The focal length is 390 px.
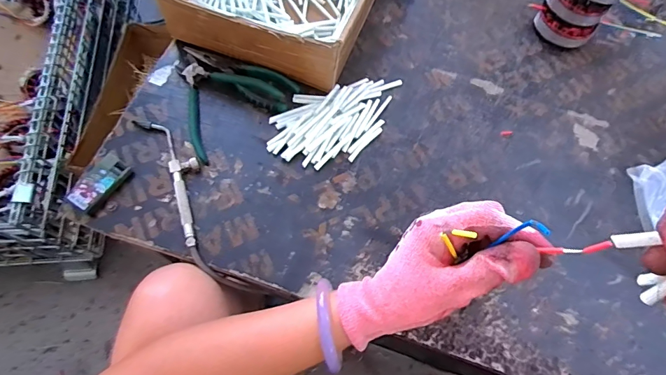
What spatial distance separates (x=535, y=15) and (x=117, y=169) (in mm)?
628

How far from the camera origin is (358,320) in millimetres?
278

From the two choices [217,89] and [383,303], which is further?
[217,89]

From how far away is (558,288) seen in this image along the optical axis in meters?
0.45

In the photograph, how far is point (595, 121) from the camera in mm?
542

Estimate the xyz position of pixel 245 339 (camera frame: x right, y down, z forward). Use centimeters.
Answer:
(-6.6, 11.5, 29.7)

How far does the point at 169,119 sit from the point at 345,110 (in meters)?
0.22

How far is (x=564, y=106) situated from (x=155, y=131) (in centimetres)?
54.9

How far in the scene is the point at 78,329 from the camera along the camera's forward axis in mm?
909

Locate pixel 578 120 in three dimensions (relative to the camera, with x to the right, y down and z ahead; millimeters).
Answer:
(340, -92, 542)

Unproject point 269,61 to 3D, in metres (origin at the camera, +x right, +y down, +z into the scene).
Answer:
(-0.081, -0.160, 0.499)

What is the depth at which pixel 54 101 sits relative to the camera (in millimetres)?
777

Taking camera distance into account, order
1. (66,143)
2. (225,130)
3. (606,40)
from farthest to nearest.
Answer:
(66,143), (606,40), (225,130)

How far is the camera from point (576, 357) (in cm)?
41.6

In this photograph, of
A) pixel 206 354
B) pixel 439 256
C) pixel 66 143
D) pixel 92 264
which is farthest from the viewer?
pixel 92 264

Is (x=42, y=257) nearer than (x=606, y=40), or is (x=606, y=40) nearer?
(x=606, y=40)

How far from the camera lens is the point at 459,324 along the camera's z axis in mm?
421

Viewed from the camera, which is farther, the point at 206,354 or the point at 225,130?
the point at 225,130

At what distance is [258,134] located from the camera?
0.49m

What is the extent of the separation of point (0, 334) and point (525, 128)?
1156mm

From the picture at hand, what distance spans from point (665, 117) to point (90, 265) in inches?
45.26

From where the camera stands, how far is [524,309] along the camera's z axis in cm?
43.2

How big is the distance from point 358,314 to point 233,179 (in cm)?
25.0
